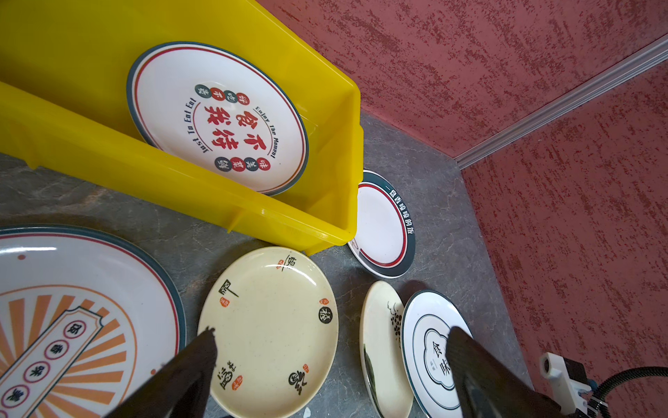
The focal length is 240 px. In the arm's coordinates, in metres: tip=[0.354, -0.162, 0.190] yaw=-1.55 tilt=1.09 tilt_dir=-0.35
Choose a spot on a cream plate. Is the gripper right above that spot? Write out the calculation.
Cream plate: pixel (270, 305)
Where the gripper would land: (220, 347)
Offset right in the image ≈ 0.045 m
Offset up in the image ≈ 0.037 m
Image right, in the arm's axes = (cos(yaw), sin(yaw)) = (cos(-1.55), sin(-1.55)) = (0.021, -1.000)
Image up, in the arm's axes = (-sin(yaw), cos(yaw)) = (1.000, 0.021)
Move = offset right * image right + offset up * image up = 0.045 * (0.021, -1.000) + 0.037 * (1.000, 0.021) = (0.038, -0.044) m
Goal = tip + move = (0.354, -0.162) + (0.038, -0.044) = (0.392, -0.206) m
Length of the move = sqrt(0.038^2 + (-0.044)^2) = 0.058 m
Lined up (within 0.02 m)? 0.058 >= 0.02, so no
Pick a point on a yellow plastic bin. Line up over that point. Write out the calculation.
Yellow plastic bin: pixel (73, 45)
Where the gripper would land: (220, 347)
Offset right in the image ≈ -0.195 m
Offset up in the image ≈ 0.246 m
Image right, in the arm's axes = (cos(yaw), sin(yaw)) = (cos(-1.55), sin(-1.55)) = (0.021, -1.000)
Image up, in the arm's axes = (-sin(yaw), cos(yaw)) = (1.000, 0.021)
Move = offset right * image right + offset up * image up = -0.195 * (0.021, -1.000) + 0.246 * (1.000, 0.021) = (0.242, 0.200) m
Goal = tip + move = (0.354, -0.162) + (0.242, 0.200) = (0.596, 0.038) m
Length of the move = sqrt(0.242^2 + 0.200^2) = 0.314 m
Lined up to begin with (within 0.02 m)? 0.314 >= 0.02, so no
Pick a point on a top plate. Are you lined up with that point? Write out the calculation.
Top plate: pixel (209, 109)
Where the gripper would land: (220, 347)
Offset right in the image ≈ -0.067 m
Offset up in the image ≈ 0.233 m
Image right, in the arm's axes = (cos(yaw), sin(yaw)) = (cos(-1.55), sin(-1.55)) = (0.021, -1.000)
Image up, in the arm's axes = (-sin(yaw), cos(yaw)) = (1.000, 0.021)
Move = offset right * image right + offset up * image up = -0.067 * (0.021, -1.000) + 0.233 * (1.000, 0.021) = (0.232, 0.072) m
Goal = tip + move = (0.354, -0.162) + (0.232, 0.072) = (0.586, -0.090) m
Length of the move = sqrt(0.232^2 + 0.072^2) = 0.243 m
Lined up (within 0.02 m)? 0.243 >= 0.02, so no
